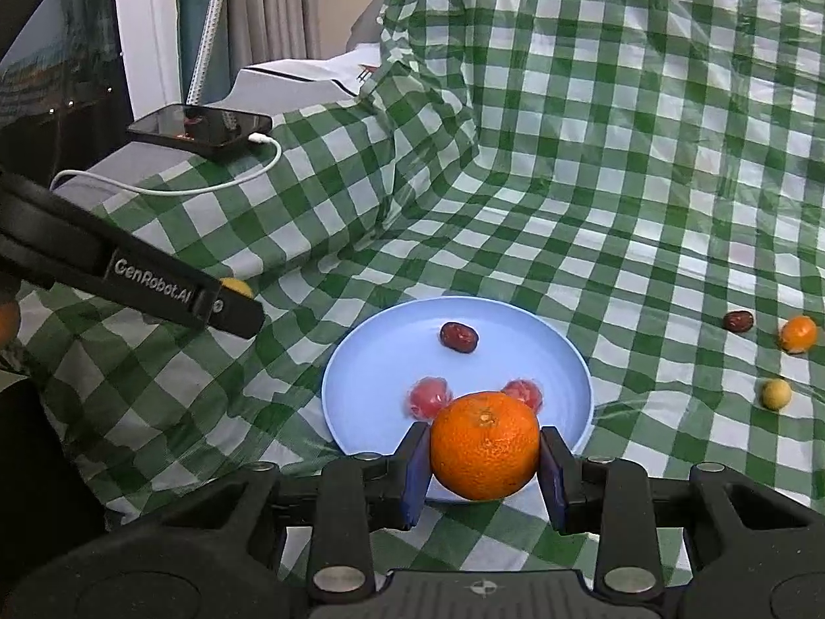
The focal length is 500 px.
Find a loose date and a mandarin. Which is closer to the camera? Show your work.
Loose date: at (739, 319), depth ≈ 43.1 cm
Mandarin: at (484, 445), depth ≈ 12.8 cm
Comparison: 12.8 < 43.1
Closer to the camera: mandarin
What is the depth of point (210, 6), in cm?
58.1
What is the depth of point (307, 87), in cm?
48.5
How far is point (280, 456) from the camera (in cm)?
30.7
